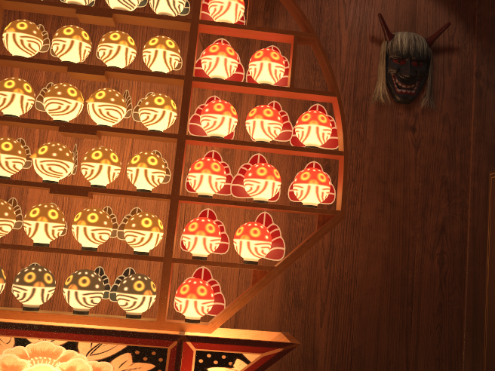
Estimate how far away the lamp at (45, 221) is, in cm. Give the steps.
Opposite edges: (23, 224), (67, 225)
Physical span ≈ 15.6 cm
Span in the image = √((67 - 23)² + (225 - 224)²) = 44 px
Focal length ≈ 670 px
Depth = focal length · physical span / span in the image = 670 · 15.6 / 44 = 237.5 cm
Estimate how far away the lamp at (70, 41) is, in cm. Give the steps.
Opposite edges: (51, 44), (91, 44)
Physical span ≈ 15.0 cm
Span in the image = 91 - 51 = 40 px
Depth = focal length · physical span / span in the image = 670 · 15.0 / 40 = 251.2 cm
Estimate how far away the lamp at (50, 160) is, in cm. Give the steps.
Opposite edges: (31, 156), (75, 157)
Physical span ≈ 15.9 cm
Span in the image = √((75 - 31)² + (157 - 156)²) = 44 px
Depth = focal length · physical span / span in the image = 670 · 15.9 / 44 = 242.1 cm
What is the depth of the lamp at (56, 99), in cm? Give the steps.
Opposite edges: (35, 102), (84, 101)
Physical span ≈ 17.9 cm
Span in the image = √((84 - 35)² + (102 - 101)²) = 49 px
Depth = focal length · physical span / span in the image = 670 · 17.9 / 49 = 244.8 cm
